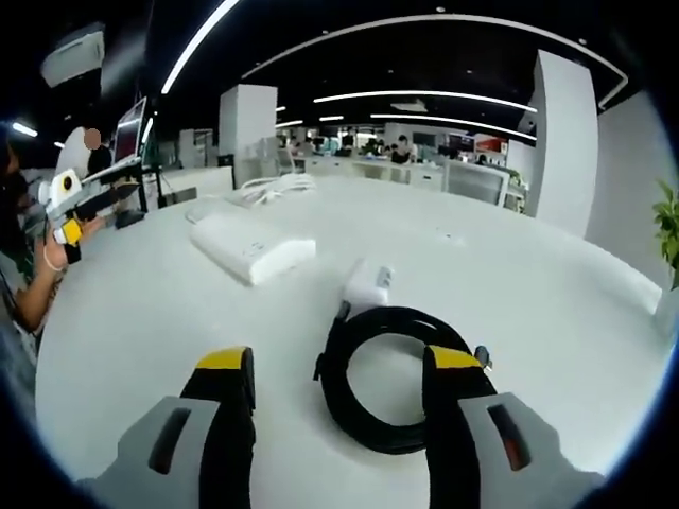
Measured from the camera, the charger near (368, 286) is 16.1 centimeters away.
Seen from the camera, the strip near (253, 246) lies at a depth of 22.9 centimeters.
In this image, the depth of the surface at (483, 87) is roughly 264.5 centimeters.
